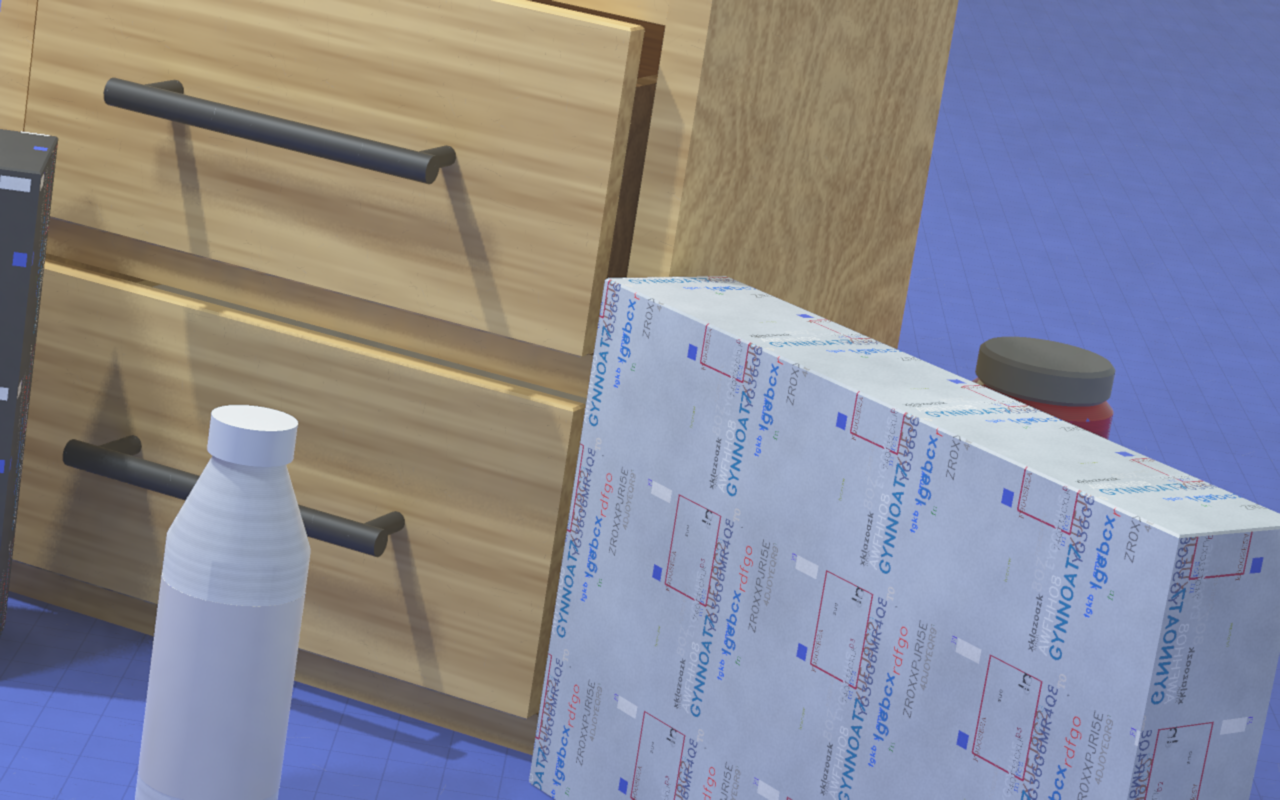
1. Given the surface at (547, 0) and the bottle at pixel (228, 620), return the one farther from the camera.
The surface at (547, 0)
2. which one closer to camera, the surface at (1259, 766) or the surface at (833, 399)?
The surface at (833, 399)
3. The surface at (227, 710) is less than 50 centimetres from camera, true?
No
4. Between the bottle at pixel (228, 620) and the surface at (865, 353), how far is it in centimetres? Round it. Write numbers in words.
Twenty-four centimetres
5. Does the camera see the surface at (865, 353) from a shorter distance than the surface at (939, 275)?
Yes
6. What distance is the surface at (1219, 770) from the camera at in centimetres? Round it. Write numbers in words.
One hundred nine centimetres
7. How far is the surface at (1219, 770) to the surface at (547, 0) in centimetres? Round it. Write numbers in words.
Sixty-two centimetres
